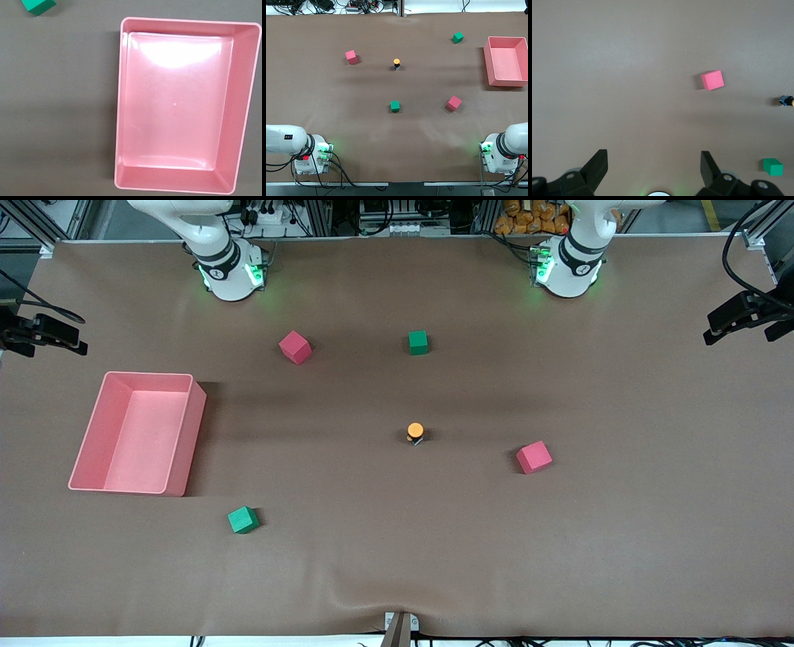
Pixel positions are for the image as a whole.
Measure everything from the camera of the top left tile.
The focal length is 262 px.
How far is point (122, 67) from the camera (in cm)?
49.0
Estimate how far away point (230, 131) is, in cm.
54.3
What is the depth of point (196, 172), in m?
0.600
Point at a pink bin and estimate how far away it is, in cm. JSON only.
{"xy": [245, 110], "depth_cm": 48.5}
